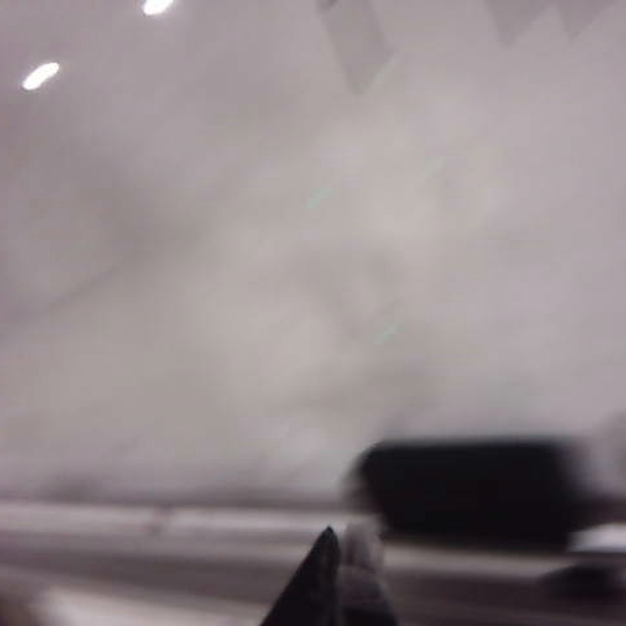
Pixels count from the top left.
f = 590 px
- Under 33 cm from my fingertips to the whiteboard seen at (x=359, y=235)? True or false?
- true
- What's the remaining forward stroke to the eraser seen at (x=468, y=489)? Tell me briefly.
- The eraser seen at (x=468, y=489): 18.9 cm.
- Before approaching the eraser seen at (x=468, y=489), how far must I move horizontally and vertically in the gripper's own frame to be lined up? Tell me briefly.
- You'd move 5.2 cm right and 19.8 cm down.
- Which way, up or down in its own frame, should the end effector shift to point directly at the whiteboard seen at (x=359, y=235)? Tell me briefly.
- Move the gripper down.
